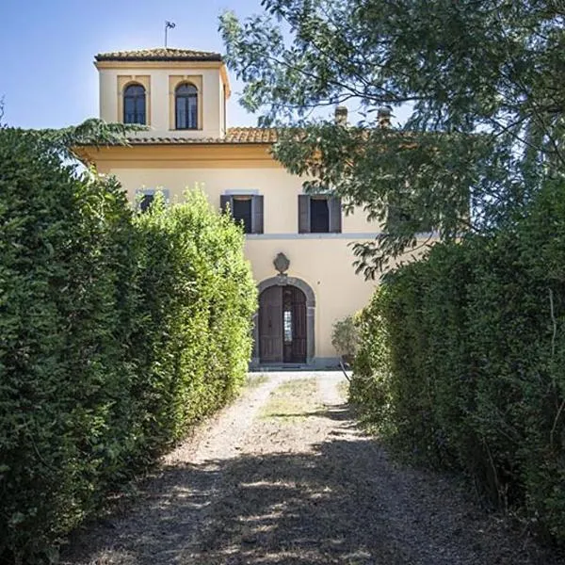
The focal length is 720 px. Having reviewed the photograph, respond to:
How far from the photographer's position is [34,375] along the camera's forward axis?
3.45 m

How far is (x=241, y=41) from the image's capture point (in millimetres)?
7309

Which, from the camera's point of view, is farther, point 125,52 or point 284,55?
point 125,52

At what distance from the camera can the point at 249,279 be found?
14.2m

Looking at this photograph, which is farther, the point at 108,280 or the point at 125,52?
the point at 125,52

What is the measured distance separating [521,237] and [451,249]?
59.1 inches

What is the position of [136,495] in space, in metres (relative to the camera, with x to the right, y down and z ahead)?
(-1.11, 1.62, 5.43)

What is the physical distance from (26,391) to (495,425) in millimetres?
2588

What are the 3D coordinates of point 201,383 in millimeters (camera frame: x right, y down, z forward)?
(-982, 1220, 8633)

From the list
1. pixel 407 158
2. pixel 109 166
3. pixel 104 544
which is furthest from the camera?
pixel 109 166

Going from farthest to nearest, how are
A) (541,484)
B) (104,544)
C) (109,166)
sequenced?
(109,166)
(104,544)
(541,484)

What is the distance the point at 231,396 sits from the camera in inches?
469

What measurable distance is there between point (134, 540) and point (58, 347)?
153 centimetres

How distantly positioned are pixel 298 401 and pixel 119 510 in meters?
7.13

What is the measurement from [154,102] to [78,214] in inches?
744

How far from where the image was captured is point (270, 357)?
2177cm

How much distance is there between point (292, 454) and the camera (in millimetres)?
7207

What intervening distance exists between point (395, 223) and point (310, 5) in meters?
2.29

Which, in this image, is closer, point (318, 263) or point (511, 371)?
point (511, 371)

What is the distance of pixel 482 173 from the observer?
5.84m

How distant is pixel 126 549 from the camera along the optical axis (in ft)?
14.1

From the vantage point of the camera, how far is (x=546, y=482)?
3547mm

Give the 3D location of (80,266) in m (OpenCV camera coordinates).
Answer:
(-1.15, -0.09, 4.07)
